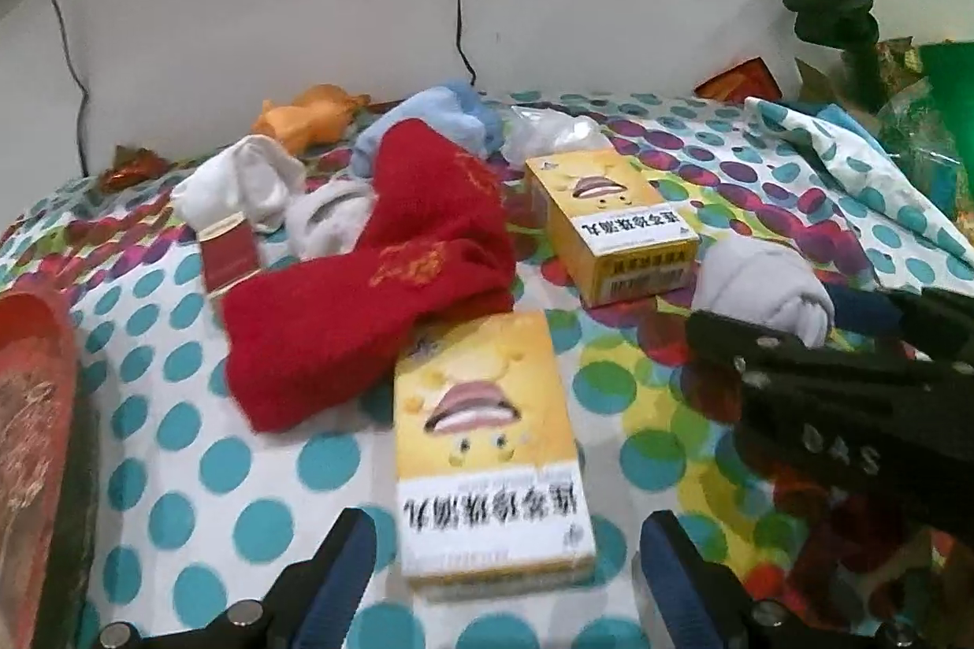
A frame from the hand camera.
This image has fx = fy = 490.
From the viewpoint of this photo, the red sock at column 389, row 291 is 14.2 centimeters away.
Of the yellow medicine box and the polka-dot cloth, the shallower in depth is the yellow medicine box.
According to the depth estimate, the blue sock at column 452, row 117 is 23.9 centimeters from the camera.
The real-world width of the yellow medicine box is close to 5.0 centimeters.
